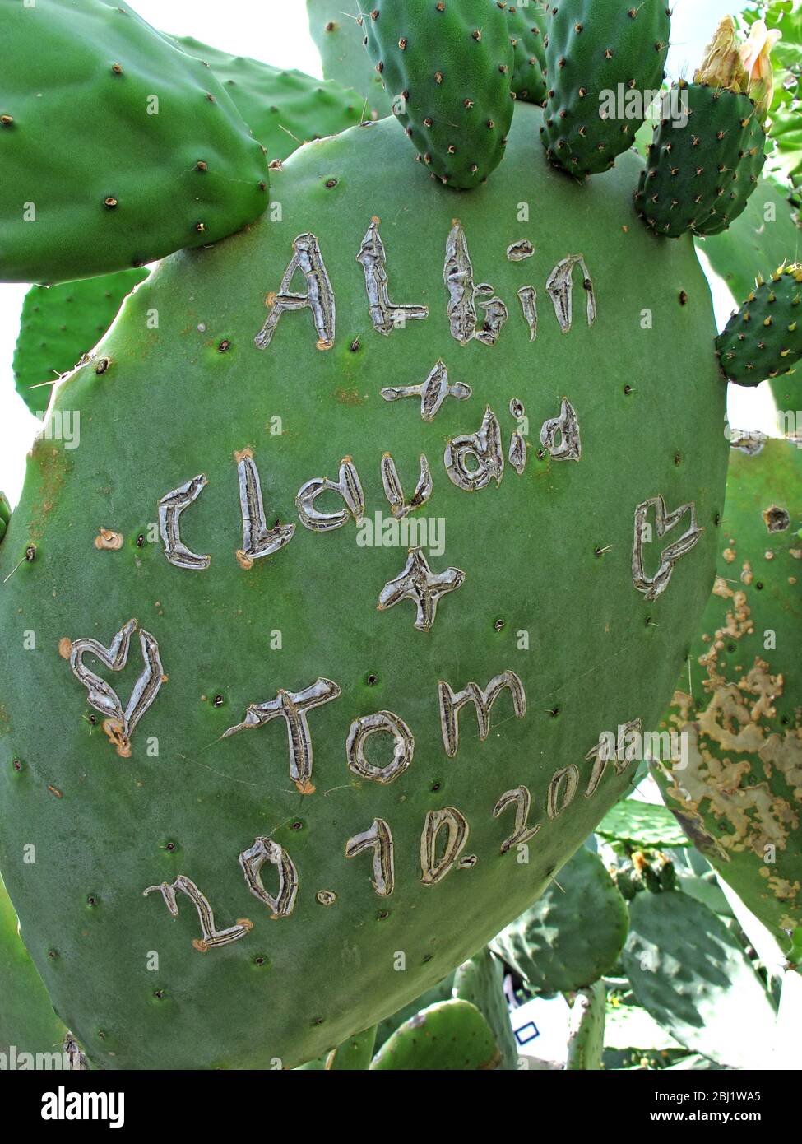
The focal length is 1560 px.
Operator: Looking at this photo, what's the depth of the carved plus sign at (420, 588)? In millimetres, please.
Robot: About 547 millimetres.
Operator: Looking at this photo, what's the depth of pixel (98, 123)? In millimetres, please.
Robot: About 528 millimetres.
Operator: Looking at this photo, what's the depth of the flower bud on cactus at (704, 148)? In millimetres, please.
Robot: About 598 millimetres.
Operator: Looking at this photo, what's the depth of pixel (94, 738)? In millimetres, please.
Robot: About 551 millimetres.
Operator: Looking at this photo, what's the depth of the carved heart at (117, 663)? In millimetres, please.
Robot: About 547 millimetres.
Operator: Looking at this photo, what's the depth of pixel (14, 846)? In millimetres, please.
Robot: About 576 millimetres.
